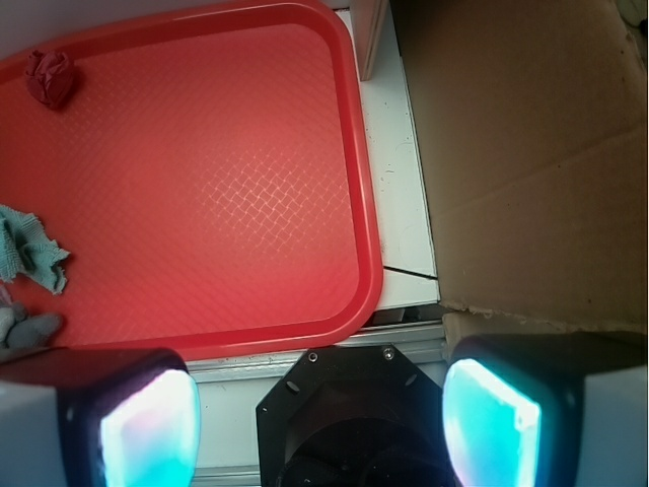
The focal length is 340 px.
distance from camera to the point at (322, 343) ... 27.7 cm
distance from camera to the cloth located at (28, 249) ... 27.7 cm
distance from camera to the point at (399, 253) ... 28.8 cm
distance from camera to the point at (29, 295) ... 28.9 cm
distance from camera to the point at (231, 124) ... 29.6 cm
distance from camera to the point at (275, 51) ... 30.0 cm
